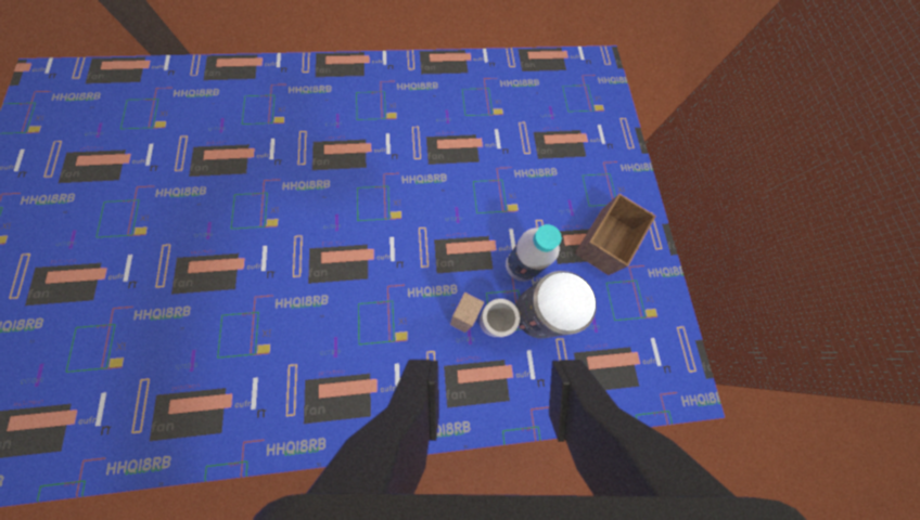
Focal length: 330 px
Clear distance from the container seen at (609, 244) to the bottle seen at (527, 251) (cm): 6
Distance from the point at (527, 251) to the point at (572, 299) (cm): 8
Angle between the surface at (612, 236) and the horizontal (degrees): 0
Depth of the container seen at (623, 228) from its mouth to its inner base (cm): 5
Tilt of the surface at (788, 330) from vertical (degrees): 0
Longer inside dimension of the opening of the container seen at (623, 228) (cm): 9
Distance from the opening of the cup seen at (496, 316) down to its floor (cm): 6
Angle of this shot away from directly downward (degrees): 17
